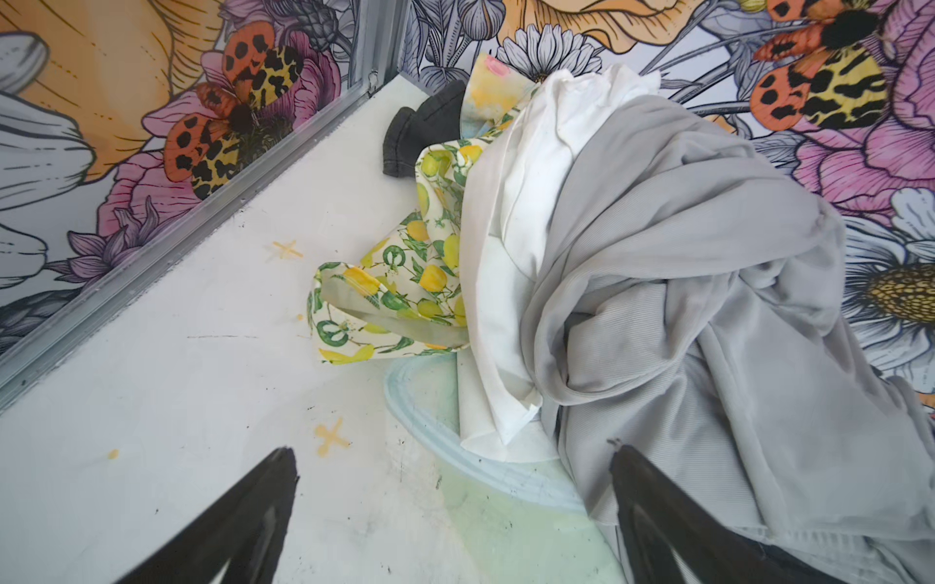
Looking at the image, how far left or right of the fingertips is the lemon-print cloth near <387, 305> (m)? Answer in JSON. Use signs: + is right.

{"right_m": -0.040}

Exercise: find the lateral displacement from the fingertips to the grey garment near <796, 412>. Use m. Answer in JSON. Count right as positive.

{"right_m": 0.226}

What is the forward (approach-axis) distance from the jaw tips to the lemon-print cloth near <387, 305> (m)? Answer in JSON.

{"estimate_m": 0.112}

